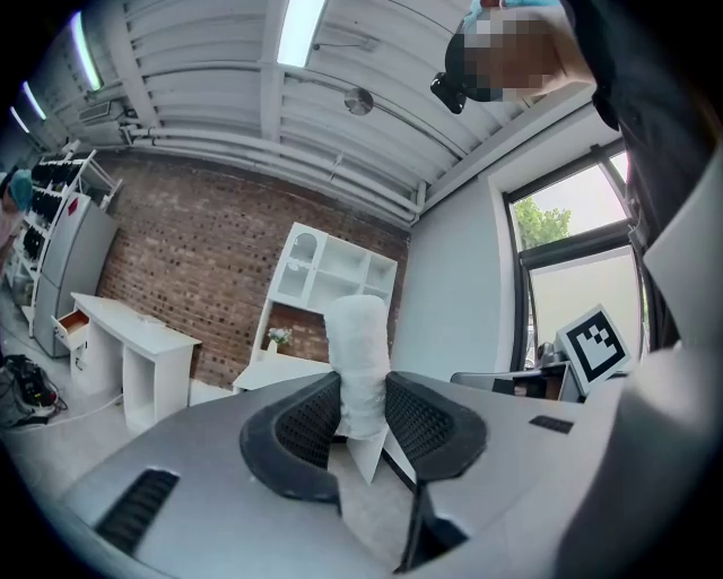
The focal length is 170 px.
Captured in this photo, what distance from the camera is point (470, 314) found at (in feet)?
3.483

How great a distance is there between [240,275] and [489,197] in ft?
7.297

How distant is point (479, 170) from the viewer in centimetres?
116.8

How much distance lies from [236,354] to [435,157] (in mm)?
2629

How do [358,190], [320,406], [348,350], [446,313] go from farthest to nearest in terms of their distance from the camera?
[358,190] → [446,313] → [348,350] → [320,406]

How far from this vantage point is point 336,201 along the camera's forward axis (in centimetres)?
181.0

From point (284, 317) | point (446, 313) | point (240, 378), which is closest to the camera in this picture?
point (240, 378)

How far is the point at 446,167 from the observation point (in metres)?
1.466

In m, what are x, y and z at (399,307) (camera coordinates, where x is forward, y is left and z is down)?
(1.902, -0.430, 0.237)

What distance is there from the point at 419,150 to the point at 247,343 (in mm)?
2411

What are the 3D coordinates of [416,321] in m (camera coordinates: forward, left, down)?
(1.578, -0.526, 0.342)

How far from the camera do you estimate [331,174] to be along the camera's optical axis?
1.499 metres

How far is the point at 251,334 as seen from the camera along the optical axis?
130.1cm

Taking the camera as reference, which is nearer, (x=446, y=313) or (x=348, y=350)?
(x=348, y=350)

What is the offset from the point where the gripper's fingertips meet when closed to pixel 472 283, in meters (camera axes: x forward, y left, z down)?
(1.005, -0.803, -0.075)

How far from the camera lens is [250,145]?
111.2cm

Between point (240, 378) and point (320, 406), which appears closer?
point (320, 406)

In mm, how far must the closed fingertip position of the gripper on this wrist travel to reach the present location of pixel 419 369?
1478

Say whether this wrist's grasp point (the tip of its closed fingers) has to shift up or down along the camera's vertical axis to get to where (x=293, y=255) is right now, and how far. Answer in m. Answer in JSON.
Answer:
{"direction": "up", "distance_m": 0.296}

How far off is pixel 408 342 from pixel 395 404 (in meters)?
1.629

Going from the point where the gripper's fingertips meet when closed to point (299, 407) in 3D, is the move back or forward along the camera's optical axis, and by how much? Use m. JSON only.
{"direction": "back", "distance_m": 0.042}

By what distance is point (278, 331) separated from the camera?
1.206 meters

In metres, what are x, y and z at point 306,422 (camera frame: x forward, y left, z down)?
(0.071, 0.028, 0.070)

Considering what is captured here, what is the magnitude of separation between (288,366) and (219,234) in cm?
135.9

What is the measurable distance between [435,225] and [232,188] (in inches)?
86.44

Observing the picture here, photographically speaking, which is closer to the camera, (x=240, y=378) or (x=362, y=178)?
(x=240, y=378)

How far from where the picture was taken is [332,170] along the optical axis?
1.379m
